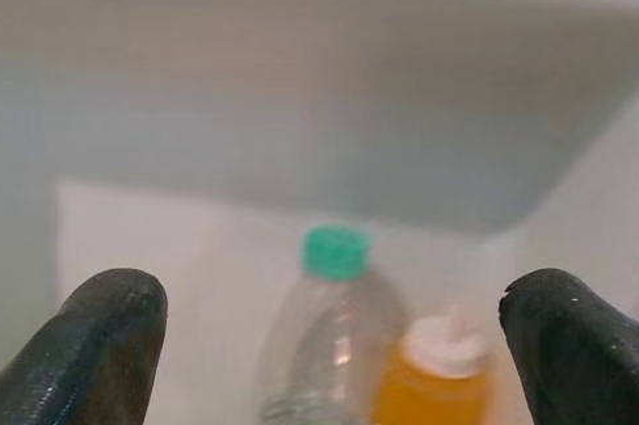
If the teal cap @ (336,251) were mistakenly moved to exactly where the orange juice bottle @ (432,395) is, would it shift to the left or right?
Right
If the image were spun a whole turn in its own plane, would the teal cap @ (336,251) lie to the left or right of the orange juice bottle @ (432,395)?
Left
In standard image coordinates, where y grows downward, which of the teal cap @ (336,251) or the orange juice bottle @ (432,395) has the smaller y value?
The teal cap
